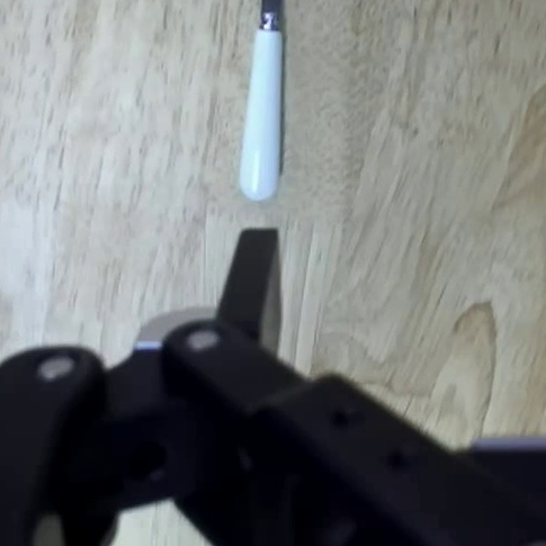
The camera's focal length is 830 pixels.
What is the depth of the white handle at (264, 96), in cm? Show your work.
True size ≈ 6.0 cm
Endpoints: (257, 201), (269, 31)
Apparent size = √((269 − 257)² + (201 − 31)²) = 170 px
Distance from the camera = focal length × true size / apparent size = 830 × 6.0 / 170 = 29.3 cm
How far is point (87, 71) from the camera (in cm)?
27.3
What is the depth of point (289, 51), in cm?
27.4
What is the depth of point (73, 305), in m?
0.312
